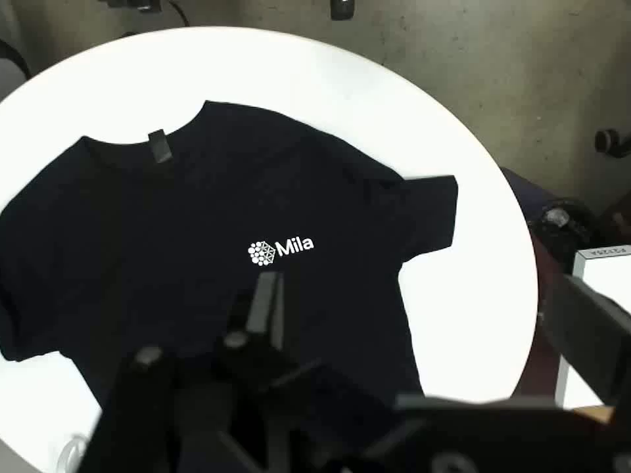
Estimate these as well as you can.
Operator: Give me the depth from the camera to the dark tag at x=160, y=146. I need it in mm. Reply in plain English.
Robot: Measured from the camera, the dark tag at x=160, y=146 is 622 mm away.
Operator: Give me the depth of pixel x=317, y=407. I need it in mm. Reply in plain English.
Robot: Measured from the camera, pixel x=317, y=407 is 88 mm away.
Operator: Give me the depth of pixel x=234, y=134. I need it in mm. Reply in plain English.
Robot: Measured from the camera, pixel x=234, y=134 is 617 mm away.
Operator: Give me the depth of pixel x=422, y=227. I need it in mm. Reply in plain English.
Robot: Measured from the camera, pixel x=422, y=227 is 664 mm away.
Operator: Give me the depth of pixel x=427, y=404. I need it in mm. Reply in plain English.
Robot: Measured from the camera, pixel x=427, y=404 is 102 mm away.
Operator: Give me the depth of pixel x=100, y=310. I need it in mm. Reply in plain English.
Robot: Measured from the camera, pixel x=100, y=310 is 717 mm away.
